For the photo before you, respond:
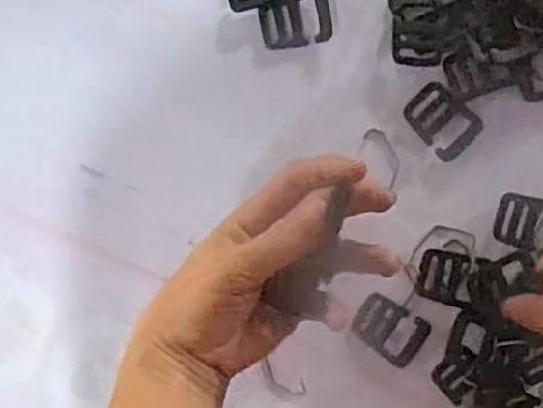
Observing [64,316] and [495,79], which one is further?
[64,316]

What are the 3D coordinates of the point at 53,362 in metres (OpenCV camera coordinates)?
(-0.134, 0.099, 0.472)

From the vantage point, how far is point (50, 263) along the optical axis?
1.545 ft

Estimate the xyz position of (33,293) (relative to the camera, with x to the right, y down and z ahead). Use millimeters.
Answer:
(-146, 56, 475)

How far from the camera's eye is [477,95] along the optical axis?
42.8 centimetres

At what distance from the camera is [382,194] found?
1.150 feet

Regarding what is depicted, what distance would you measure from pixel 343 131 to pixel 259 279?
0.449 feet

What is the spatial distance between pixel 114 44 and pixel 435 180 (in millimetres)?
212

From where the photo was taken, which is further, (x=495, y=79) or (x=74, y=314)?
(x=74, y=314)

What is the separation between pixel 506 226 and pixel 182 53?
0.732 ft

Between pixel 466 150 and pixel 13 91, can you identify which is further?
pixel 13 91

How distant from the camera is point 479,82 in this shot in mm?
427

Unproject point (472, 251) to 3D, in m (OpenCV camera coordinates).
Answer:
(0.120, 0.028, 0.425)

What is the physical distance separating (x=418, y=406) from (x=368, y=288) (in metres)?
0.08

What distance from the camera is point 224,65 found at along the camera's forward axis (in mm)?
461

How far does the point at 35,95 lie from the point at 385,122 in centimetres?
21.3

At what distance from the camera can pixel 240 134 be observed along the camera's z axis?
1.509 feet

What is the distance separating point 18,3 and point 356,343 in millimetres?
291

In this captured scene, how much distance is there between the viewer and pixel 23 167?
472 mm

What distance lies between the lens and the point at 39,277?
1.552 feet

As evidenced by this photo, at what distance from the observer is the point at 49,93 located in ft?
1.55
